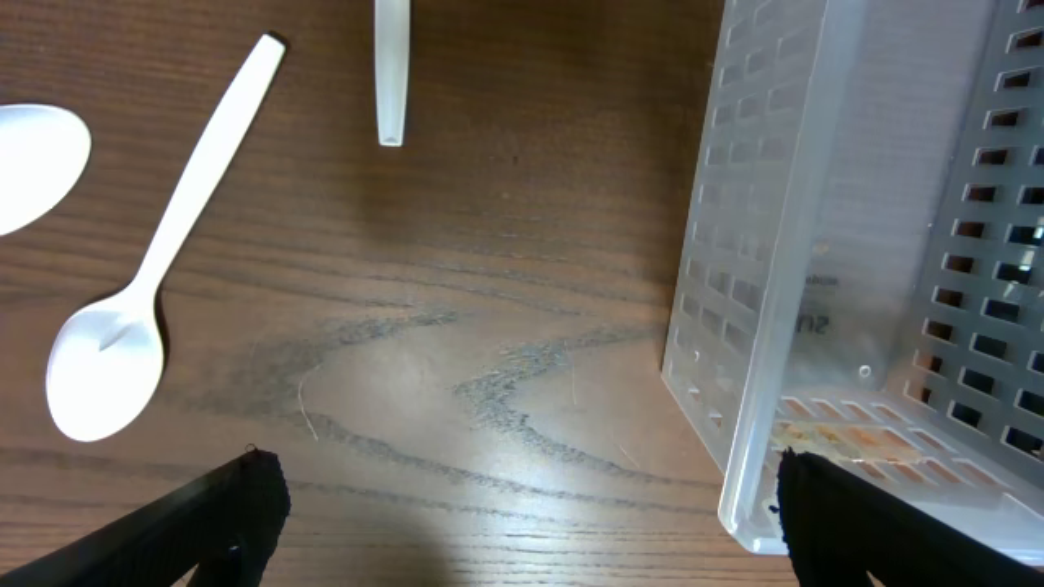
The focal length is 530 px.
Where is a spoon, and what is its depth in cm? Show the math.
Pixel: (44, 136)
Endpoints: (45, 106), (45, 211)
Span in pixels = 211 - 106 = 105 px
Physical span ≈ 3.5 cm
Distance from the camera = focal length * physical span / span in pixels = 530 * 3.5 / 105 = 17.7 cm
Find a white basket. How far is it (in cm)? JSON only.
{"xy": [842, 315], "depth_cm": 22.0}
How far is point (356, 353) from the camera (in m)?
0.204
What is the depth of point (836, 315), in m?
0.219
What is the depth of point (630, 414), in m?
0.222
